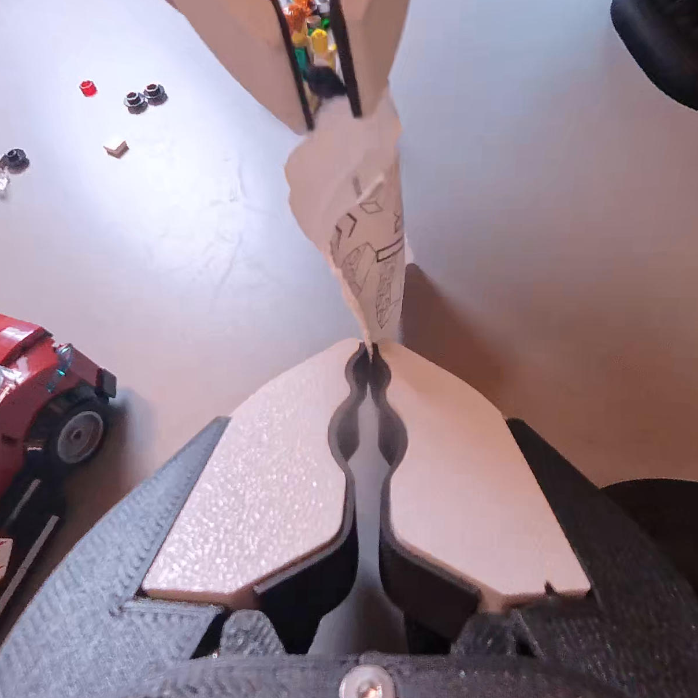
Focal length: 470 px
### the red stud at (88, 88) or the small torn white paper bag at (356, 212) nearer to camera
the small torn white paper bag

### What distance separates the surface at (223, 162) from the camera?
9.1 inches

### The surface at (522, 155) is how far from the camera?
8.5 inches

